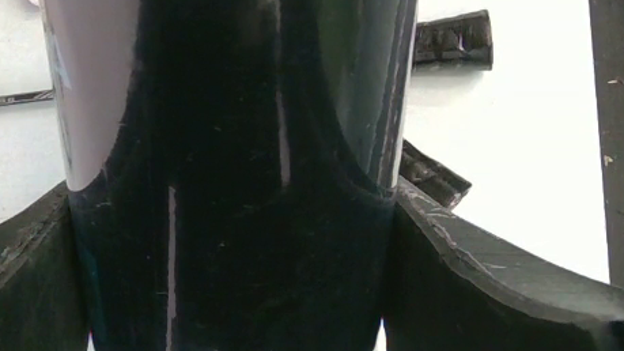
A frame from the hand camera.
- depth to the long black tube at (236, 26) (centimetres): 8
